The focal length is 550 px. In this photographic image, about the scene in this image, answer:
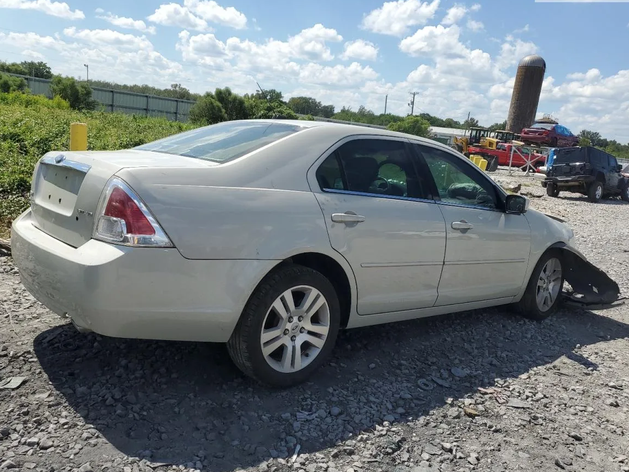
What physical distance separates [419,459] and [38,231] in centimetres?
260

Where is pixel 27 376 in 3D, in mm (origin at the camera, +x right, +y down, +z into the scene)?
(-1691, 831, 3258)

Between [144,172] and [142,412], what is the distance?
52.1 inches

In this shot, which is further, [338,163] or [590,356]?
[590,356]

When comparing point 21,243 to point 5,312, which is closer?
point 21,243

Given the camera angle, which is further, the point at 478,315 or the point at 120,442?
the point at 478,315

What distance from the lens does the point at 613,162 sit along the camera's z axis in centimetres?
2191

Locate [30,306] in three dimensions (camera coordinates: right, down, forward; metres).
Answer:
(-2.18, 0.54, 4.25)

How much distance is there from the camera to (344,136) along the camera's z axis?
151 inches

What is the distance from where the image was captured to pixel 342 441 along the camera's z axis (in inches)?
120

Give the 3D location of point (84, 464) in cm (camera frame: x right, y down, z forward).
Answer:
(-108, 107, 258)

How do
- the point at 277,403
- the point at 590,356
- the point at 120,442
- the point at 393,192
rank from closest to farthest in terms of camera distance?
the point at 120,442 → the point at 277,403 → the point at 393,192 → the point at 590,356

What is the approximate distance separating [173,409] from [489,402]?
205 centimetres

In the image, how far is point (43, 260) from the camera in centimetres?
311

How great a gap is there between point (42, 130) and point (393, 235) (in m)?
9.46

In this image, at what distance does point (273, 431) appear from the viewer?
10.0ft

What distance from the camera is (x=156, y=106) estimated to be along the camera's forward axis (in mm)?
41384

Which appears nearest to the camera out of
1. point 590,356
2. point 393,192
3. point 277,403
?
point 277,403

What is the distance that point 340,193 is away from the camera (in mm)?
3665

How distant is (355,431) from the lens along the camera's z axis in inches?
124

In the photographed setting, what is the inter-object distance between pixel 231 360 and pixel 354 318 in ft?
2.87

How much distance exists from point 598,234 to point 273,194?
11825 millimetres

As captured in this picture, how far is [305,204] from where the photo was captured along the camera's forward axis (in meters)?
3.41
